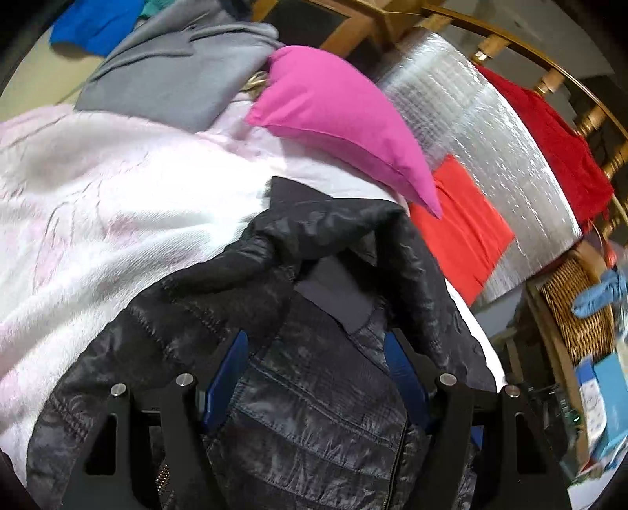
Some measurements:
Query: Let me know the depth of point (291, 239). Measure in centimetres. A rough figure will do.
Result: 21 centimetres
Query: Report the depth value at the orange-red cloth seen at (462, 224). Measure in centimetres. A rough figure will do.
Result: 66 centimetres
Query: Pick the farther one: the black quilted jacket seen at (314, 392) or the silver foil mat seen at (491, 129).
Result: the silver foil mat
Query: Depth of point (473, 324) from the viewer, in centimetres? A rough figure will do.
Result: 58 centimetres
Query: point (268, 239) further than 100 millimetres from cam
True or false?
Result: true
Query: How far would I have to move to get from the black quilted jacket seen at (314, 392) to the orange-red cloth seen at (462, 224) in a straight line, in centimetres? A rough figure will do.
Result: 73 centimetres
